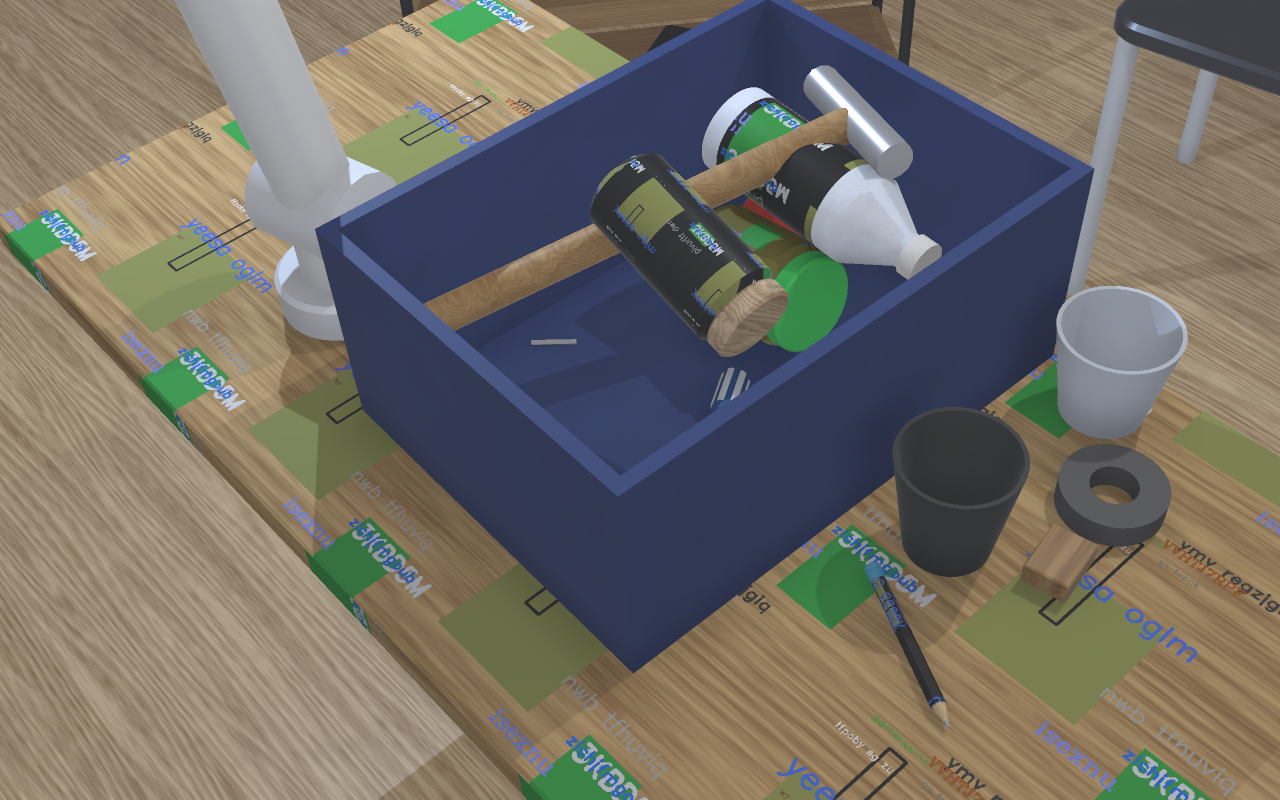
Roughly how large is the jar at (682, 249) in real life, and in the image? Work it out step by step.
True size ≈ 14.1 cm
Endpoints: (609, 172), (764, 335)
Size in pixels = √((764 − 609)² + (335 − 172)²) = 225 px
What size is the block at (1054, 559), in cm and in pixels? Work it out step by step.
True size ≈ 3.3 cm
Endpoints: (1036, 547), (1082, 577)
Size in pixels = √((1082 − 1036)² + (577 − 547)²) = 55 px
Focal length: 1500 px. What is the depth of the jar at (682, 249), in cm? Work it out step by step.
Depth = focal length × true size / size in pixels = 1500 × 14.1 / 225 = 94.0 cm
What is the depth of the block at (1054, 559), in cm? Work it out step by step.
Depth = focal length × true size / size in pixels = 1500 × 3.3 / 55 = 90.0 cm
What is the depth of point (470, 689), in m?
0.915
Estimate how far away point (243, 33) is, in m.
0.925
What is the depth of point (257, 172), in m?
1.071
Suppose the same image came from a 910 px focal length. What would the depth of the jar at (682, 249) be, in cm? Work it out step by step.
Depth = focal length × true size / size in pixels = 910 × 14.1 / 225 = 57.0 cm
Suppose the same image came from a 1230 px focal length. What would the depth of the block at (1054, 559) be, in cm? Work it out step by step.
Depth = focal length × true size / size in pixels = 1230 × 3.3 / 55 = 73.8 cm
